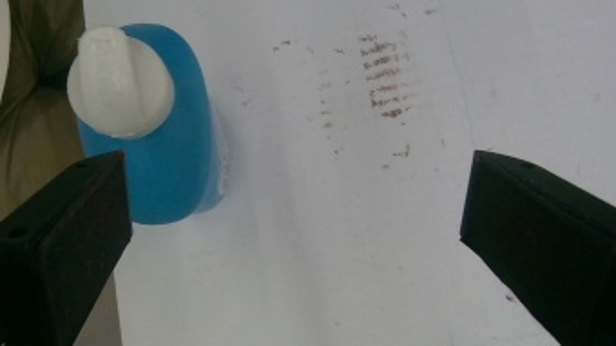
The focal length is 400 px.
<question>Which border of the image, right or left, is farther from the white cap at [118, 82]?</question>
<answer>right</answer>
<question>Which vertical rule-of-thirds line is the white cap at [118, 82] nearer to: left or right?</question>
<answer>left</answer>
